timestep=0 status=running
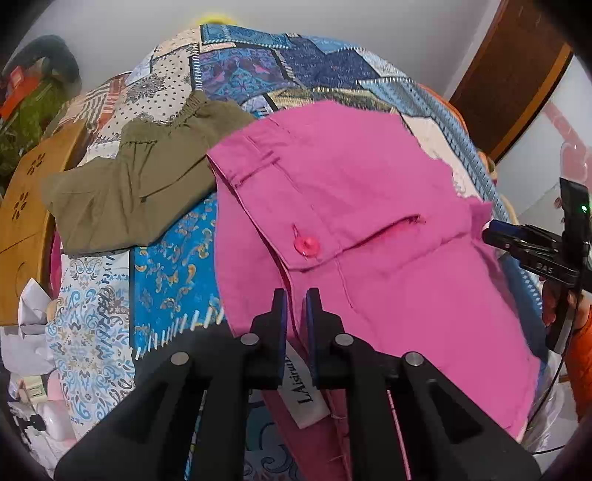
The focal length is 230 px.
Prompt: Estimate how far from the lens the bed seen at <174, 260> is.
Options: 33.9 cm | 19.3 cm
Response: 19.3 cm

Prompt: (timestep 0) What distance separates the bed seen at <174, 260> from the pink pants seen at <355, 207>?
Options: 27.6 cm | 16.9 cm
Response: 16.9 cm

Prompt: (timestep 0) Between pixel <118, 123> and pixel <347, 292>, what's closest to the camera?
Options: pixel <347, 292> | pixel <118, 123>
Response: pixel <347, 292>

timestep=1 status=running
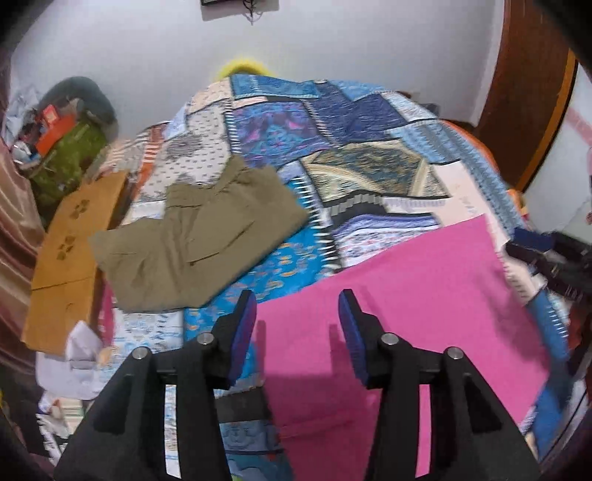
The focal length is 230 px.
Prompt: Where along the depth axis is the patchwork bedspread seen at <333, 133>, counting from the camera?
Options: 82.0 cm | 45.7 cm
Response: 45.7 cm

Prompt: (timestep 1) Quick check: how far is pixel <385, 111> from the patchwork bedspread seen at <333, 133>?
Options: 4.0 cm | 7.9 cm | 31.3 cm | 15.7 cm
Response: 15.7 cm

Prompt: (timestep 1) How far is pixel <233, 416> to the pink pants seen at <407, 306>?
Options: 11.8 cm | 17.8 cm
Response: 17.8 cm

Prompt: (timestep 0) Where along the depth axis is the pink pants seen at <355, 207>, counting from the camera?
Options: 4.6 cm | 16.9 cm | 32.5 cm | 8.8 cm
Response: 16.9 cm

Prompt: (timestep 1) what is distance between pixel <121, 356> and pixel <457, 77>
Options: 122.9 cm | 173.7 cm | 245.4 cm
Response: 245.4 cm

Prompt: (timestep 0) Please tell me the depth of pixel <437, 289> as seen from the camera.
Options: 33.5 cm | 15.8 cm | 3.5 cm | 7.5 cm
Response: 15.8 cm

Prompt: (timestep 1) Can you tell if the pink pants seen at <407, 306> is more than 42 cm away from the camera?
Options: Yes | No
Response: No

